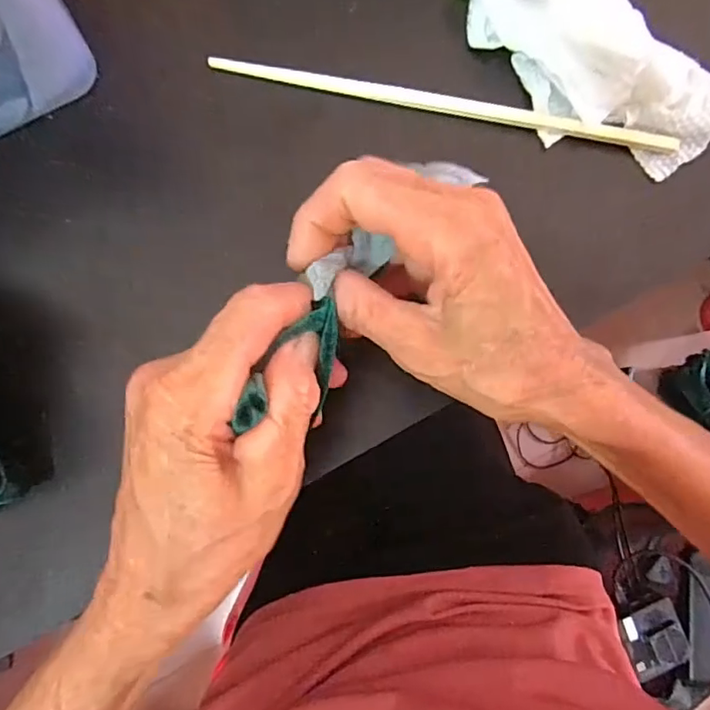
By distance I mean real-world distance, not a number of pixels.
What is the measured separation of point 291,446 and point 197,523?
1.51 inches

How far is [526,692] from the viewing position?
30.7 cm

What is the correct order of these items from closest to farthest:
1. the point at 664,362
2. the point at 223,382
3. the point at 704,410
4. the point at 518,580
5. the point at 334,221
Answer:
the point at 223,382, the point at 334,221, the point at 518,580, the point at 704,410, the point at 664,362

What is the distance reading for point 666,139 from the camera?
0.851ft

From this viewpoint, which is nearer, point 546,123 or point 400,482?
point 546,123

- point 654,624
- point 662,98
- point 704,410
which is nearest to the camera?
point 662,98

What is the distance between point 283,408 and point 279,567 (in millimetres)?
322

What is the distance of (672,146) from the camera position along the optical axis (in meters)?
0.260

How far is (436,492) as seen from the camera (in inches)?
20.26

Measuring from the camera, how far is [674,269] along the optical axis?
26.5cm

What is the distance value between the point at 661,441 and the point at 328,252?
151 millimetres

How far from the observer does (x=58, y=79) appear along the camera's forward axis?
27.7 cm

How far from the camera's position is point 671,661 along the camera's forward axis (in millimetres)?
547

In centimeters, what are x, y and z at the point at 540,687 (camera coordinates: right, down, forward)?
(11.8, 21.2, 31.4)

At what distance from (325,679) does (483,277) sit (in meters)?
0.296

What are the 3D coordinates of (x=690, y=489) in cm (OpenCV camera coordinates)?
(14.4, 5.8, 21.0)

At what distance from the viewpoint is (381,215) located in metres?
0.187

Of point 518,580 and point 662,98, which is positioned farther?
point 518,580

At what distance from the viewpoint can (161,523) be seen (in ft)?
0.574

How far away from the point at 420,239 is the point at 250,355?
0.228 ft

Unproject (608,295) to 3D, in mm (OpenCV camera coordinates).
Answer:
(135, -32, 271)

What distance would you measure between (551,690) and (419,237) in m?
0.303

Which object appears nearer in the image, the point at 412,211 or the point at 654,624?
the point at 412,211
